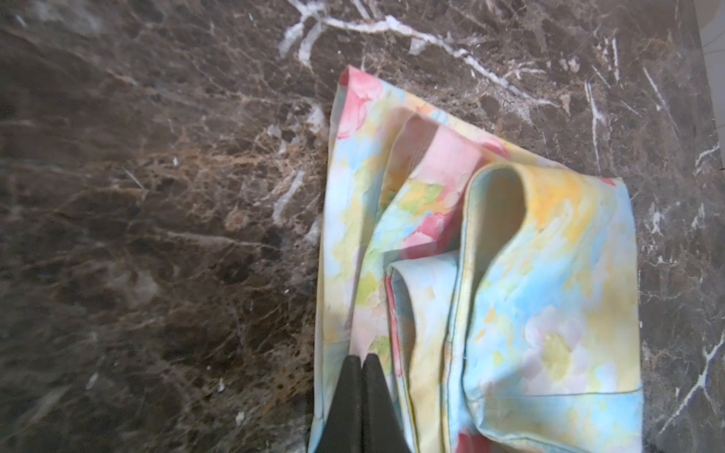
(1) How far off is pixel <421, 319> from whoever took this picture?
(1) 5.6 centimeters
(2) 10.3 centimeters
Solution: 2
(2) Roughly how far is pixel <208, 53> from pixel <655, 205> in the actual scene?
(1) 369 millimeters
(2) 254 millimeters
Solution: 1
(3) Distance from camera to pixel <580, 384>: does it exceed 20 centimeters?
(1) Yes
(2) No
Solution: 2
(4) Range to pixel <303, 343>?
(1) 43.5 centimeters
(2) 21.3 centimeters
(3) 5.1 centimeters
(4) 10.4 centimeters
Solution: 4
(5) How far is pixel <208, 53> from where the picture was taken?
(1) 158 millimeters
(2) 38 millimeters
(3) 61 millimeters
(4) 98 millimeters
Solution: 4
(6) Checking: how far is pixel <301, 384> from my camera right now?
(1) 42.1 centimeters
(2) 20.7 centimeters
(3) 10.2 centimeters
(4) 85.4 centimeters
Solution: 3
